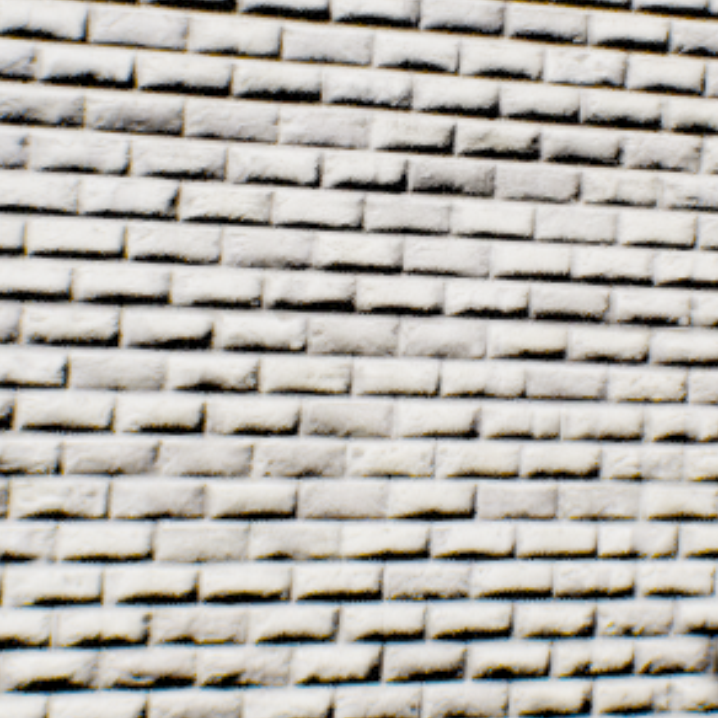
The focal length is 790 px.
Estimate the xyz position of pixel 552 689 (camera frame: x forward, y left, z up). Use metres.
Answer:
(2.52, -0.58, -0.95)

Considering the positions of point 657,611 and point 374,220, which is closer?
point 374,220

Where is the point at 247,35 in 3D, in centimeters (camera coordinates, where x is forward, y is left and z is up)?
(209, 31, 90)

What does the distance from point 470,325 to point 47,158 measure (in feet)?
4.12

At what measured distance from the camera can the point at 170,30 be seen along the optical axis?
208 centimetres

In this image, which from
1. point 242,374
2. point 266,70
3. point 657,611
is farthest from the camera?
point 657,611

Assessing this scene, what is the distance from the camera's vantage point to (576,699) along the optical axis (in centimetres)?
254

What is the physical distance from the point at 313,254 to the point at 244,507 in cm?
73

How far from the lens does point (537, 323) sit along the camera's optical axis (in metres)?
2.31

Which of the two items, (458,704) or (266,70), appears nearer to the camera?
(266,70)

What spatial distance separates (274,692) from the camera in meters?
2.46

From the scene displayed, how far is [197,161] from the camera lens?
7.06 ft

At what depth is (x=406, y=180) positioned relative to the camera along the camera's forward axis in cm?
220

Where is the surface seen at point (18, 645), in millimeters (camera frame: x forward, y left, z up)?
(2384, 899, -730)

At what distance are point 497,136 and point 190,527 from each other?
1397 millimetres

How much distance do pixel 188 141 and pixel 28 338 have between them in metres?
0.68

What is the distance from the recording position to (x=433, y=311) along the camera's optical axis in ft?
7.48

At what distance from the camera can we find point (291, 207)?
219 centimetres

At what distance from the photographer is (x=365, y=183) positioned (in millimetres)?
2193

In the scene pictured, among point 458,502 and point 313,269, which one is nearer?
point 313,269

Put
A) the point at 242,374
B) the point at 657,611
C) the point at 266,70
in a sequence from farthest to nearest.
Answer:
the point at 657,611 > the point at 242,374 > the point at 266,70

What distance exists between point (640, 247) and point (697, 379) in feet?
1.46

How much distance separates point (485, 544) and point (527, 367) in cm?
53
